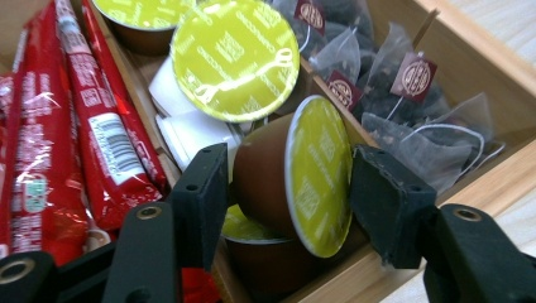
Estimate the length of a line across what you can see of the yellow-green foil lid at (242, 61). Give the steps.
Real size ≈ 5.1 cm
Edges: (173, 61), (298, 61)
Apparent size = 298 - 173 = 125 px
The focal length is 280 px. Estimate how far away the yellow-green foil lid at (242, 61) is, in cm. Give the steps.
Depth = focal length × real size / apparent size = 280 × 5.1 / 125 = 11.4 cm
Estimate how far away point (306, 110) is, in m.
0.078
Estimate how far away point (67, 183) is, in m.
0.101
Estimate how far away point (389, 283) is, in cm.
8.2
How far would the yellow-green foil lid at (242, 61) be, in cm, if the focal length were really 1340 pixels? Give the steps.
Depth = focal length × real size / apparent size = 1340 × 5.1 / 125 = 54.7 cm
